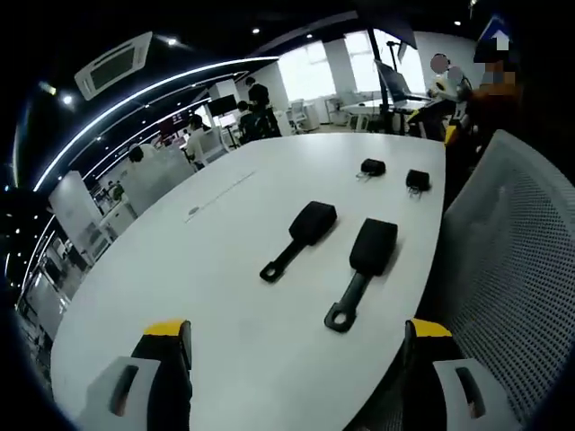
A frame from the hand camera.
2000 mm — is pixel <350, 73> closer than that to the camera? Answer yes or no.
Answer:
No.
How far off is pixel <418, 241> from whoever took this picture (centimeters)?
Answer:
24.0 cm.
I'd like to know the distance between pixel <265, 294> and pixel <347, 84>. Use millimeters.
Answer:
4509 mm.
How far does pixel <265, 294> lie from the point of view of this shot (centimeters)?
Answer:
24.8 cm.
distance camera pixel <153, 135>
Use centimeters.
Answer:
405.9 cm.
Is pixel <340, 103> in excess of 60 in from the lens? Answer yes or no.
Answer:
Yes.
